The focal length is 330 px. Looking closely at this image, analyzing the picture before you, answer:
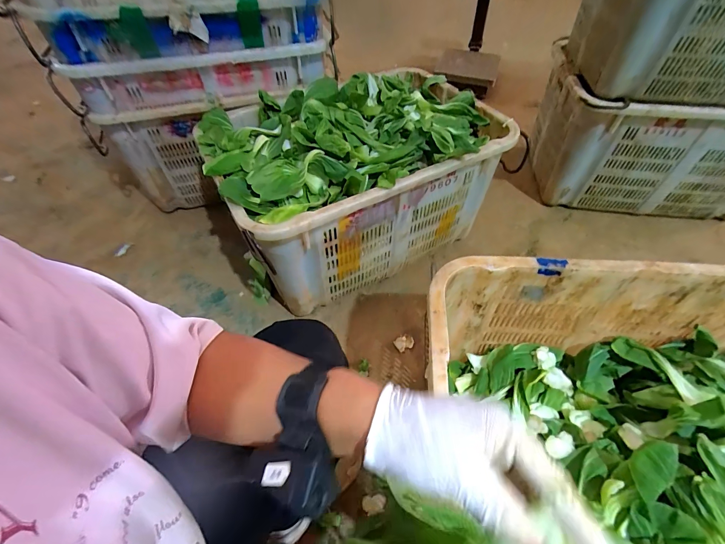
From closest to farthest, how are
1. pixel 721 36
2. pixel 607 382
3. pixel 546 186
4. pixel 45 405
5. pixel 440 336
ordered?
pixel 45 405 → pixel 440 336 → pixel 607 382 → pixel 721 36 → pixel 546 186

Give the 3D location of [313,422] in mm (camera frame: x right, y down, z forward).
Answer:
(-35, 108, 239)

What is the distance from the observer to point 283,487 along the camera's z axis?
0.706 ft

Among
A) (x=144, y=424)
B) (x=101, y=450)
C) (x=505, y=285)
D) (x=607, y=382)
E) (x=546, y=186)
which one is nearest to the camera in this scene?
(x=101, y=450)

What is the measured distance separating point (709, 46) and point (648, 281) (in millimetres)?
622

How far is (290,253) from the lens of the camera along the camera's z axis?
0.661 meters

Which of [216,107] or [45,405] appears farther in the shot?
[216,107]

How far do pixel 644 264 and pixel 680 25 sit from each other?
585 mm

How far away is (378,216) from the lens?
0.713 m

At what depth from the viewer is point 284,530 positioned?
53.1cm

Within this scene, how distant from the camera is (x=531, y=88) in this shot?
1.319 metres

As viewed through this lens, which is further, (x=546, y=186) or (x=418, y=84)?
(x=546, y=186)

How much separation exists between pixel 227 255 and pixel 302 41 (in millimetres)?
621

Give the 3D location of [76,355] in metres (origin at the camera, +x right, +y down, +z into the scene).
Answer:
(-0.168, 0.049, 0.196)

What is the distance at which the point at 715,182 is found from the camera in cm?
94.4

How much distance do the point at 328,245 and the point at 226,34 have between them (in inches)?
22.81

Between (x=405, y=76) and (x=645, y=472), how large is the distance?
40.68 inches

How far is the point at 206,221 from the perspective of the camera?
1106mm

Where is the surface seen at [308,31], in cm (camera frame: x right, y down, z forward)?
(-14.2, -62.8, 87.2)

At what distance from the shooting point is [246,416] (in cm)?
26.2

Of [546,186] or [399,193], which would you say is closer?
[399,193]

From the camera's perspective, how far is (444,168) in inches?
27.21

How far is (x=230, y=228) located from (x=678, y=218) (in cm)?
144.3
